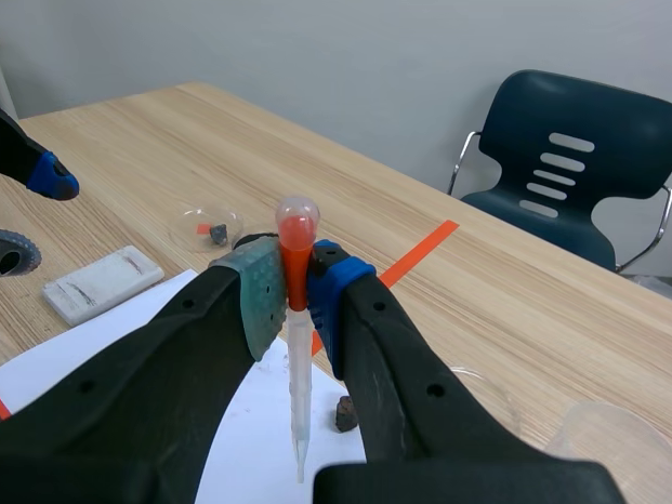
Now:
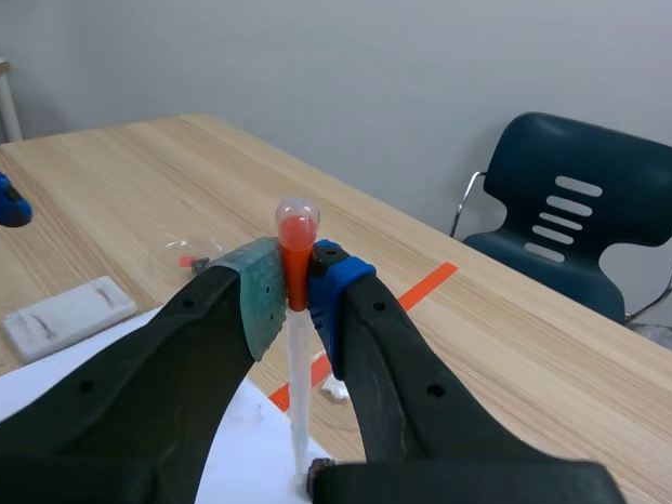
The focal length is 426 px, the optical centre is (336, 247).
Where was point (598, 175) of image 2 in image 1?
[591, 131]
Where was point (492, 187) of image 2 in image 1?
[487, 146]
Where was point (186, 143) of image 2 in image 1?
[188, 114]
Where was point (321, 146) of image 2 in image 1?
[318, 111]
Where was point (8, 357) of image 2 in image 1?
[52, 322]
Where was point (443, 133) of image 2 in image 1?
[438, 94]
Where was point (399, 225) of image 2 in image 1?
[401, 187]
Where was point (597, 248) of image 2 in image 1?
[590, 202]
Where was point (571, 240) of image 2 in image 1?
[565, 196]
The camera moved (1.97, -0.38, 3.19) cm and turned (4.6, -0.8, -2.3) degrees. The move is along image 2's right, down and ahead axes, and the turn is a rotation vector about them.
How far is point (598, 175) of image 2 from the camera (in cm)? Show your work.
Same point in image 1: (591, 131)
Lens distortion: small
Without the rotation = (591, 131) rotated by (-4.6, 0.8, 2.3) degrees = (598, 176)
Shift in y = 176 − 175 = 1 px, too small to triangulate
Depth ≈ 97.0 cm
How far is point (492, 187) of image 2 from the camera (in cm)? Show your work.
Same point in image 1: (487, 146)
Lens distortion: small
Without the rotation = (487, 146) rotated by (-4.6, 0.8, 2.3) degrees = (495, 187)
Shift in x = 495 − 492 = 3 px, too small to triangulate
Depth ≈ 106.1 cm
